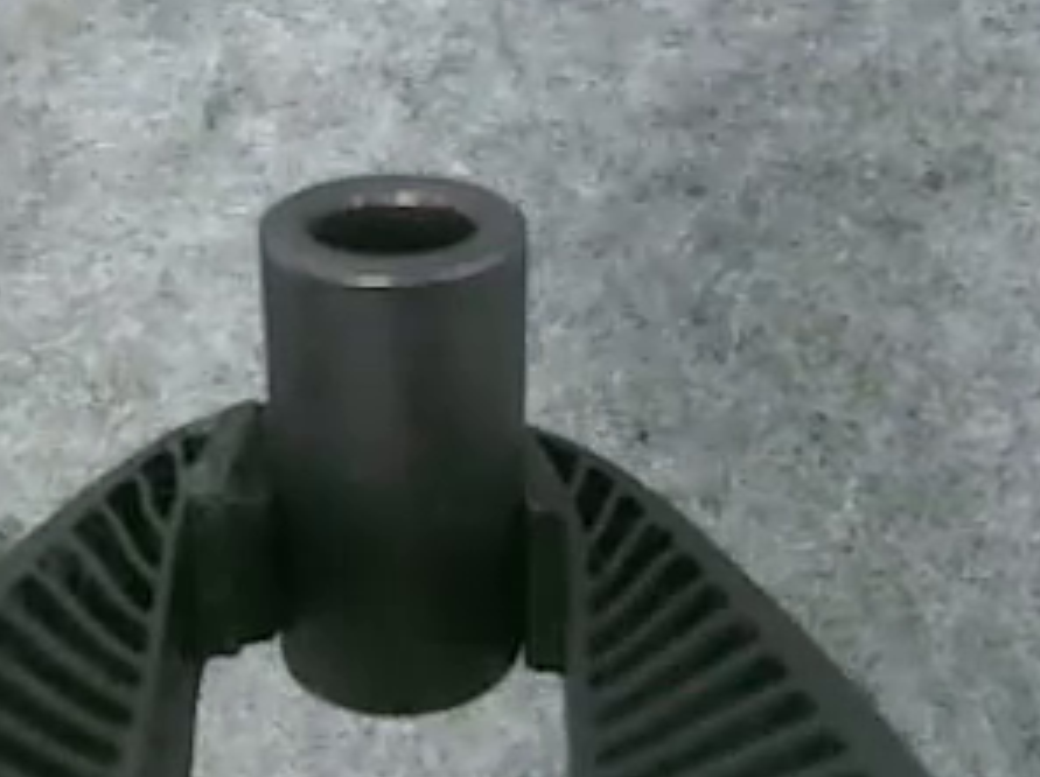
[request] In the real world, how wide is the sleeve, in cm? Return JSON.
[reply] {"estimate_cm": 1.9}
